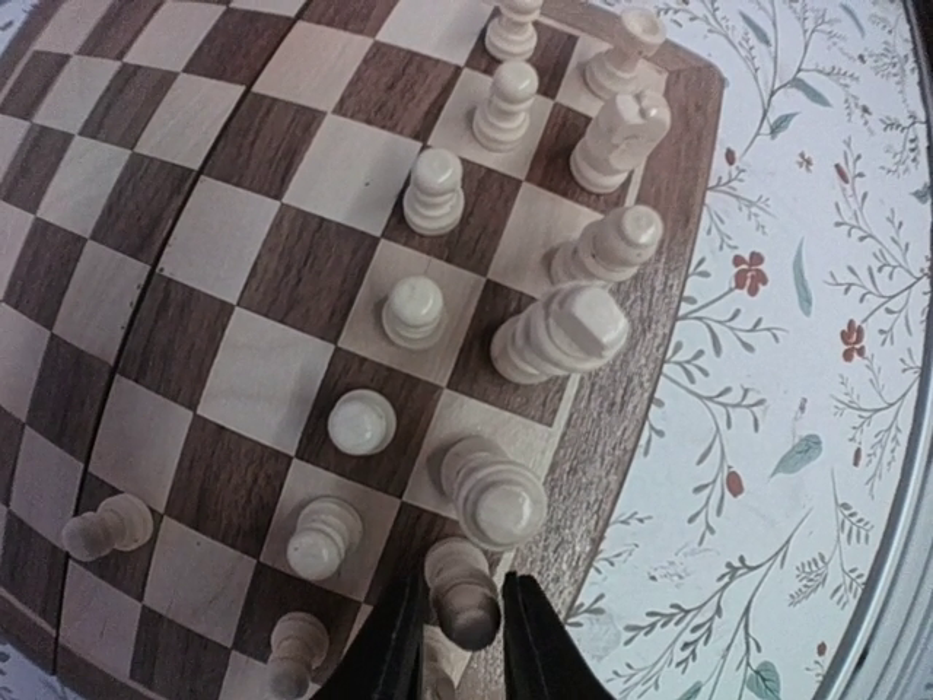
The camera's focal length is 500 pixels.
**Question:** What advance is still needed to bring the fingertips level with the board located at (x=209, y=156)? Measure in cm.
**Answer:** For the fingertips to be even with the board located at (x=209, y=156), the arm must advance 7.4 centimetres.

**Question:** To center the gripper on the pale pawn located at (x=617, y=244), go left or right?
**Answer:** To reach the pale pawn located at (x=617, y=244), the hand has to go right.

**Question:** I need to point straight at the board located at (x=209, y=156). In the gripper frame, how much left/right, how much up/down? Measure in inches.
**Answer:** In the end effector's frame, pointing the fingers straight at the board located at (x=209, y=156) calls for a shift of 2.9 inches to the left and 3.2 inches up.

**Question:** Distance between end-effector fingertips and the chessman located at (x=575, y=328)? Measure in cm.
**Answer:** The distance separating the chessman located at (x=575, y=328) from the fingertips is 5.9 centimetres.

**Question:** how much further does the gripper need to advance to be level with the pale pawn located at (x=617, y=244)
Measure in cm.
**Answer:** The forward offset of the pale pawn located at (x=617, y=244) from the gripper's fingertips along the tool axis is 3.1 centimetres.

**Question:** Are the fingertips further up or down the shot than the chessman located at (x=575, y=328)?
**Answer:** In the shot, the fingertips appear further down.

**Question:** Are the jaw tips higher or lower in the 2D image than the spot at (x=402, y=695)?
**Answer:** In the 2D image, the jaw tips appear higher than the spot at (x=402, y=695).

